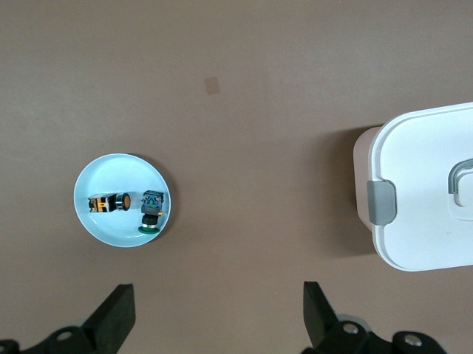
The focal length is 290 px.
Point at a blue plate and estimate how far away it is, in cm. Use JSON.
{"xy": [111, 232], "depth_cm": 56.8}
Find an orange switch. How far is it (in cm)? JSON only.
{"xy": [109, 203], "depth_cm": 52.0}
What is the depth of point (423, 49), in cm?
50.5
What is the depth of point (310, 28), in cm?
49.9
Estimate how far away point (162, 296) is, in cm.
59.7
